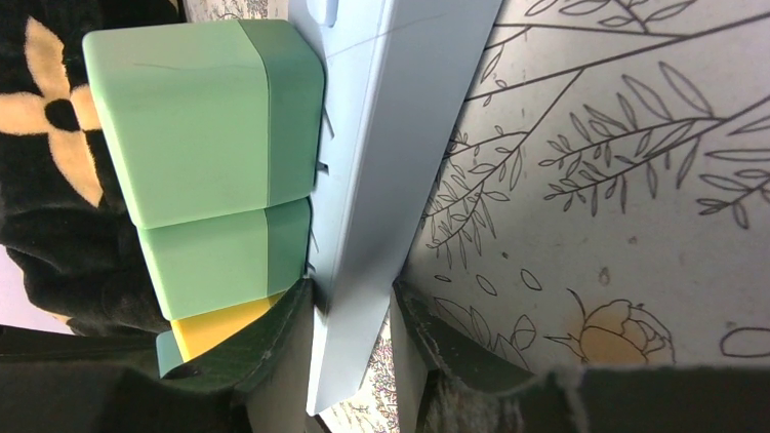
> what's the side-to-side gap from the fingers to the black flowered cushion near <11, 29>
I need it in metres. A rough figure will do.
left by 0.27 metres
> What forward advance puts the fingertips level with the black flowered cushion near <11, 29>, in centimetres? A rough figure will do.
26 centimetres
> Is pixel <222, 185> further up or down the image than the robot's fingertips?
up
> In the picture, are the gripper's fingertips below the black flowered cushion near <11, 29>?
yes
